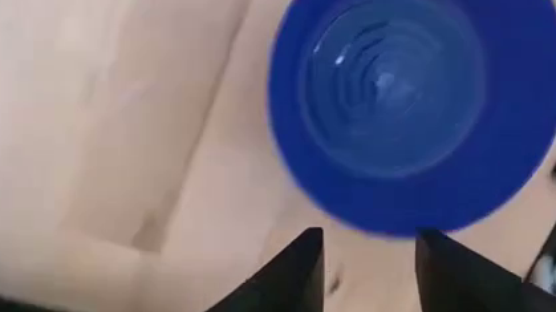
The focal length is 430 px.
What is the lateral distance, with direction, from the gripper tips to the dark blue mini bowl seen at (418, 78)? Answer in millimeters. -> right 30
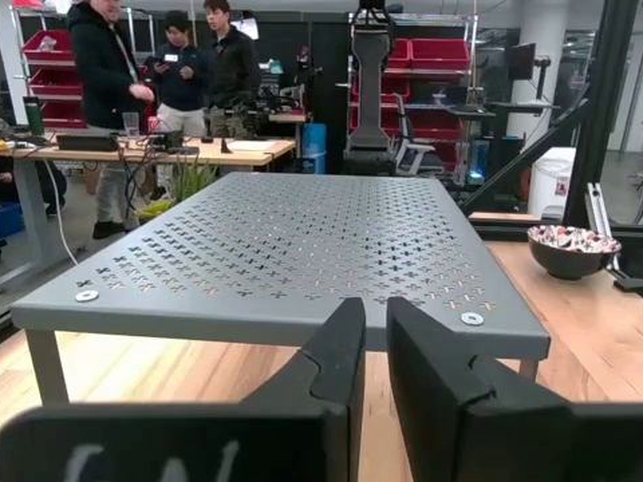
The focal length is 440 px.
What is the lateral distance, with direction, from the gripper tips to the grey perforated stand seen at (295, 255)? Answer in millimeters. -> left 35
